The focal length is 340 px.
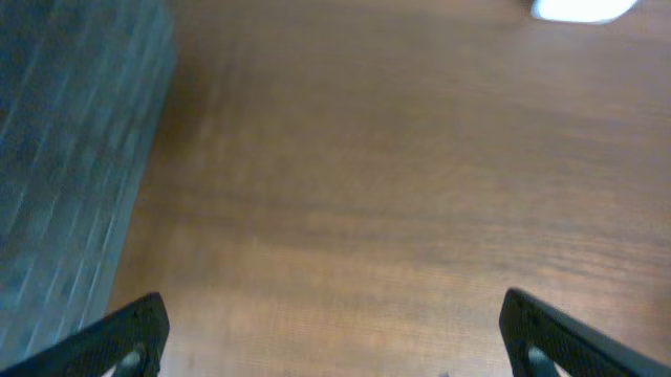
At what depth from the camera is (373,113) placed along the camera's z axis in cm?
34.7

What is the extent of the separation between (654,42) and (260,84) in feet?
1.44

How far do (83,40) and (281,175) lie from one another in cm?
17.6

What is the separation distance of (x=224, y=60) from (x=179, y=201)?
0.518 ft

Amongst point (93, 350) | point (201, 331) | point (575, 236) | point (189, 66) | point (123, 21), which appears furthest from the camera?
point (189, 66)

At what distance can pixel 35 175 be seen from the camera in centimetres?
18.2

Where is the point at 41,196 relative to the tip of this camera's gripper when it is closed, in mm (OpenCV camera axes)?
(-164, -30, 93)

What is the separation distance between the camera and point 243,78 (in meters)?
0.35

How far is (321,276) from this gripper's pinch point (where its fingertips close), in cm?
21.1

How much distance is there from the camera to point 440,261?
307 mm

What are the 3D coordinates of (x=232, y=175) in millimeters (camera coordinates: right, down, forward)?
(-100, -13, 325)

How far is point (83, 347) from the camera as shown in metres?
0.07

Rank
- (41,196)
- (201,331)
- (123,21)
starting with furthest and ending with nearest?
1. (201,331)
2. (123,21)
3. (41,196)

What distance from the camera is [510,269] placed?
0.31m

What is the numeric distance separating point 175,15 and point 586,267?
0.49m

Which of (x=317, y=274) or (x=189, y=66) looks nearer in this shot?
(x=317, y=274)

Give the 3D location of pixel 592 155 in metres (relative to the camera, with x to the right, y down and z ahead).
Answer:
(0.259, -0.034, 0.340)

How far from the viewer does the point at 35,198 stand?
18.4 centimetres

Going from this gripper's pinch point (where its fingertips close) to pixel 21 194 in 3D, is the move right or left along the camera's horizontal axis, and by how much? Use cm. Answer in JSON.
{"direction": "left", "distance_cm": 16.2}

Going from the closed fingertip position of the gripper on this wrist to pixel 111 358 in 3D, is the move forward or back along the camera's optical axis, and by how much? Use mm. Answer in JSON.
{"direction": "back", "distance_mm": 23}

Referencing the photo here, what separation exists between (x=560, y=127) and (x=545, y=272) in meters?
0.15

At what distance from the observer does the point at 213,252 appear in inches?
12.00

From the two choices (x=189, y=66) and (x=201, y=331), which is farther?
(x=189, y=66)

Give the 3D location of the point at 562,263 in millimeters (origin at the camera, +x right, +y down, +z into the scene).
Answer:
(207, 68, 309)

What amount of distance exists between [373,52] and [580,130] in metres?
0.23

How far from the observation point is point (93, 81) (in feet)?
0.72

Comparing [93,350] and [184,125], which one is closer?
[93,350]
